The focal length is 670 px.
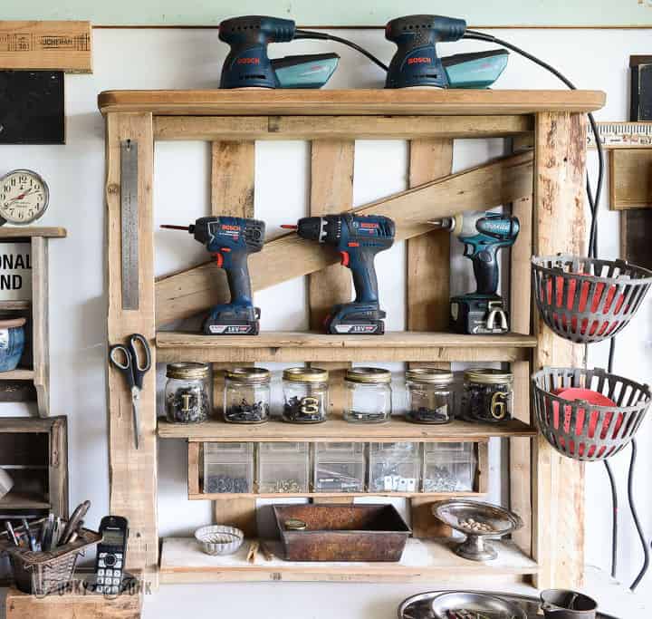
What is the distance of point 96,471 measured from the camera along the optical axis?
2043 mm

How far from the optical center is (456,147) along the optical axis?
2.04 metres

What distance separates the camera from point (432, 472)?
76.2 inches

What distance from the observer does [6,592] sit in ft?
6.07

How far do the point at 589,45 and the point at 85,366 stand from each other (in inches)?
71.2

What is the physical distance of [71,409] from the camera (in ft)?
6.65

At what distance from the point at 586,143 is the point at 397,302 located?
691mm

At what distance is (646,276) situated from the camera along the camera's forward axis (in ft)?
5.61

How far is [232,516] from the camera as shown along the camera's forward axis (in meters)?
2.04

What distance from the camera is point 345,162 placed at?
201 centimetres

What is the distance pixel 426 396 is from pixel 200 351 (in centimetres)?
66

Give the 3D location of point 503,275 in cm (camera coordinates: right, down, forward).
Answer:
(55, -11, 208)

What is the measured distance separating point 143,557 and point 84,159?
1153 mm

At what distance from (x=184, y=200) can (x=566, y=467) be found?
4.39ft

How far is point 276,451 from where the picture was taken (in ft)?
6.34

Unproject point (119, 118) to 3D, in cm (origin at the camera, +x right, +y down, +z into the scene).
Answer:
(-55, -50, 177)

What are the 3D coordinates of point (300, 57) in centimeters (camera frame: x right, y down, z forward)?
(-7, -68, 182)

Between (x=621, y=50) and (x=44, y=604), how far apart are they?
2.22m

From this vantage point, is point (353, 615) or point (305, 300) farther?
point (305, 300)
